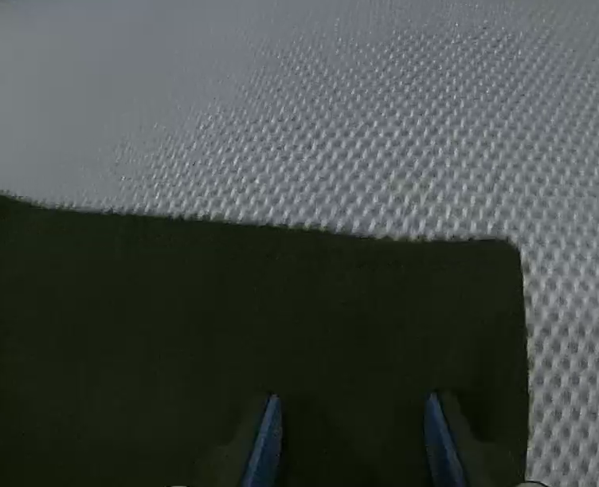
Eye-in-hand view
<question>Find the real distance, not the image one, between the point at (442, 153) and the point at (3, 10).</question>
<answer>The distance from the point at (442, 153) to the point at (3, 10) is 48.7 centimeters.</answer>
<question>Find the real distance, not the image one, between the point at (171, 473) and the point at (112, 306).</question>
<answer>The distance from the point at (171, 473) to the point at (112, 306) is 6.4 centimeters.</answer>
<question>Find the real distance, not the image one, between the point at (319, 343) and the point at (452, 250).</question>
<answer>The distance from the point at (319, 343) to the point at (452, 250) is 5.2 centimeters.</answer>
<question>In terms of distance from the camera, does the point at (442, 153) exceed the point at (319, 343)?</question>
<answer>yep</answer>
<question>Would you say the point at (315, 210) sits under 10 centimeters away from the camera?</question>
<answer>nope</answer>
